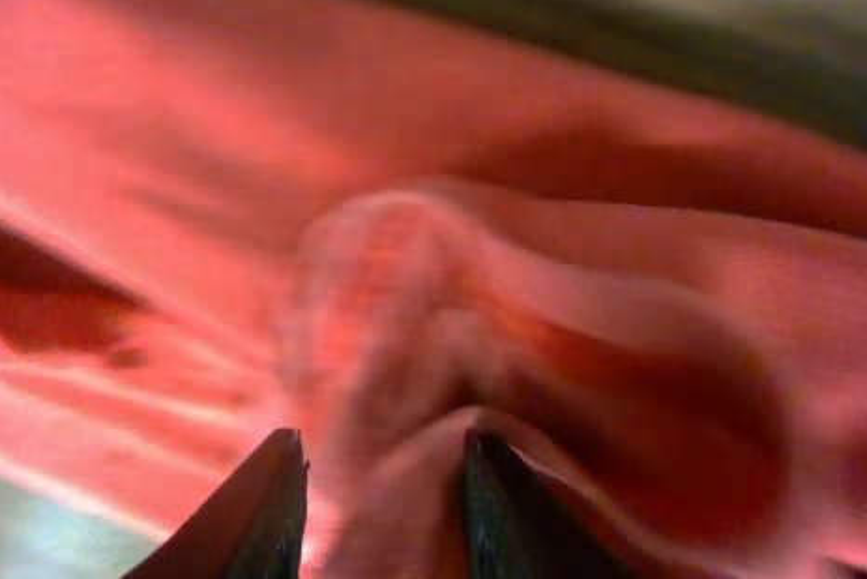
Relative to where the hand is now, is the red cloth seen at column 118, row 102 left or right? Left.
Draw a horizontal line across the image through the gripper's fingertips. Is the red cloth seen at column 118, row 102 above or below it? Above.
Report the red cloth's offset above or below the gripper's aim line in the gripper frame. Up by 2.1 inches.
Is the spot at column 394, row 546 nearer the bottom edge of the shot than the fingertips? Yes.
